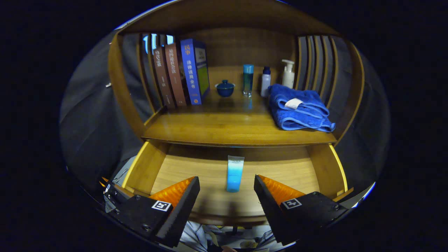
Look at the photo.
Operator: i need the depth for the blue towel at column 297, row 110
Use a full sentence.
Robot: The depth of the blue towel at column 297, row 110 is 8.8 inches.
Operator: Need depth of the surface at column 206, row 86 from the camera. Use a full sentence.
Robot: In this image, the depth of the surface at column 206, row 86 is roughly 17.1 inches.
Operator: Which is nearer to us in this shot, the surface at column 250, row 139 or the open drawer at column 195, row 171? Use a full sentence.
Robot: The nearer to the camera, of the surface at column 250, row 139 and the open drawer at column 195, row 171, is the surface at column 250, row 139.
Operator: Tell which is farther away: the surface at column 160, row 172 or the surface at column 185, row 198. Use a full sentence.
Robot: As for the surface at column 160, row 172 and the surface at column 185, row 198, the farther away is the surface at column 160, row 172.
